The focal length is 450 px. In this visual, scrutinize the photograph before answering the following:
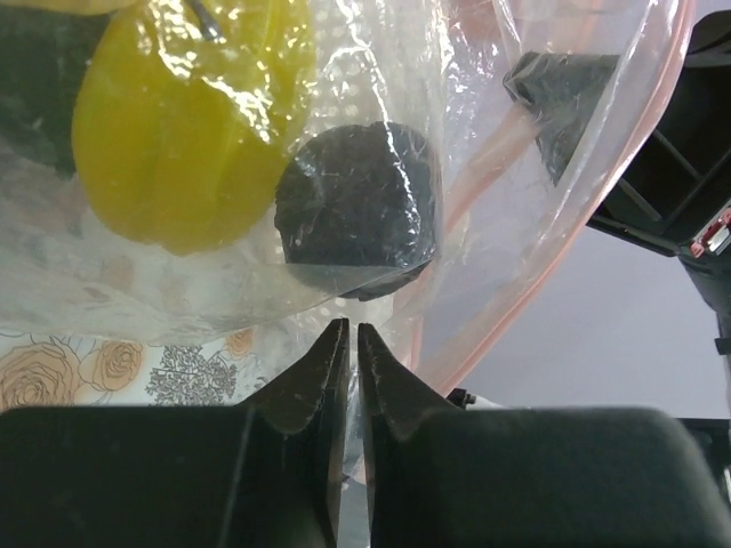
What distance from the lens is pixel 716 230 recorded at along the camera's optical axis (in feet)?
0.547

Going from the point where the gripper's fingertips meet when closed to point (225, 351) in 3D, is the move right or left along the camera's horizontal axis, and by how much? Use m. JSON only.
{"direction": "left", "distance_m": 0.083}

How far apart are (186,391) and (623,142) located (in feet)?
0.791

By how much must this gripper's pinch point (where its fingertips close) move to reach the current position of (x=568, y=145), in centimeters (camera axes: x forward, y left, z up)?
(1.7, -8.1, 6.8)

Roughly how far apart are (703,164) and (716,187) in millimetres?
10

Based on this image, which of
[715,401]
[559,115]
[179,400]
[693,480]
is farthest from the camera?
[715,401]

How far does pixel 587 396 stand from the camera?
753 millimetres

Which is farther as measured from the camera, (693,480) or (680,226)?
(680,226)

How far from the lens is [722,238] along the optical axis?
6.57 inches

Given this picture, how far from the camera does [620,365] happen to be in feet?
2.402

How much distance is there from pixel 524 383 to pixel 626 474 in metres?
0.817

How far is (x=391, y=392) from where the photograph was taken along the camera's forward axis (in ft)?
0.283

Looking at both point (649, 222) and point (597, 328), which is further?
point (597, 328)

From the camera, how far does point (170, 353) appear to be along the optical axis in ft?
0.775

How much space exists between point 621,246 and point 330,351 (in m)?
0.733

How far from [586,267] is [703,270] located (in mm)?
549

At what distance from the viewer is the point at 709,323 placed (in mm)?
689

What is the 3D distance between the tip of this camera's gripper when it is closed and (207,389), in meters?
0.159

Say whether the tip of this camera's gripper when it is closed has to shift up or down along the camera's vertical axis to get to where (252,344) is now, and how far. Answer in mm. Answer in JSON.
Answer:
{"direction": "down", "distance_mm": 29}

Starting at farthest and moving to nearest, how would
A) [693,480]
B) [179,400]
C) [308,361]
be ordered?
[179,400] > [308,361] > [693,480]

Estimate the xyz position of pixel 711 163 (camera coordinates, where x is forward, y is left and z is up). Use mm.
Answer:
(169, -136, 44)

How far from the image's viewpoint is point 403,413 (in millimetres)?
75

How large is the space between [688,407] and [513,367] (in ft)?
0.901

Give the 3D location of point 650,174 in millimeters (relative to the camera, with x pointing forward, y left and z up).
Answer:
(175, -116, 41)

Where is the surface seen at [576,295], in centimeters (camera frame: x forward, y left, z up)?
(73.6, -36.3, -2.8)

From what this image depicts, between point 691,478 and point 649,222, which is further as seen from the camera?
point 649,222

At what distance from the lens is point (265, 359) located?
340mm
